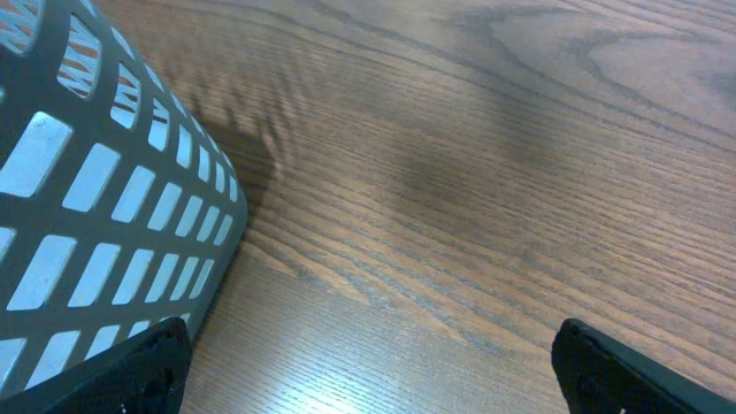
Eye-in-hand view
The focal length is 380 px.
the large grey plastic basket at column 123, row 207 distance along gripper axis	6 centimetres
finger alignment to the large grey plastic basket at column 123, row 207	10 centimetres to the left / 1 centimetre up
